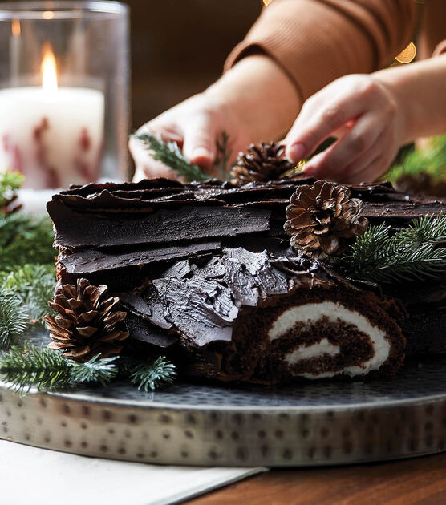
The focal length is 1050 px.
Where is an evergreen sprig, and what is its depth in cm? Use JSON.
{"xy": [172, 157], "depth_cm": 94.3}
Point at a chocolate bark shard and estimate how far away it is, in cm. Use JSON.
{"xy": [153, 225], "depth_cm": 76.8}
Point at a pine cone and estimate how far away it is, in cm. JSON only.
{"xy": [85, 322], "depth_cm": 73.0}
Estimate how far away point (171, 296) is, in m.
0.731
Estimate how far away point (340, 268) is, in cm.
74.3
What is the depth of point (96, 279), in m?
0.748
